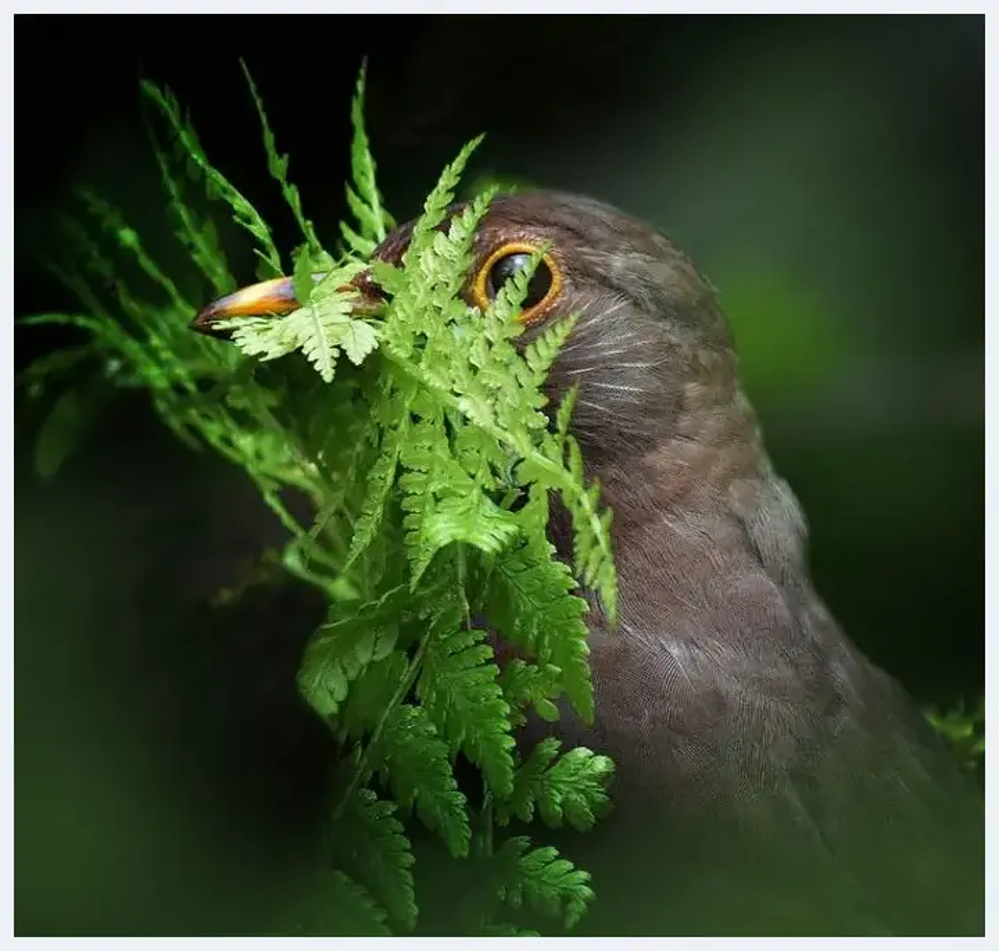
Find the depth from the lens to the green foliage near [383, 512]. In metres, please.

It's 0.172 m away.

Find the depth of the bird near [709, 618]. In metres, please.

It's 0.188 m away.

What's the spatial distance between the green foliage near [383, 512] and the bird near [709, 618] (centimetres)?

Somewhere around 3.8 cm.

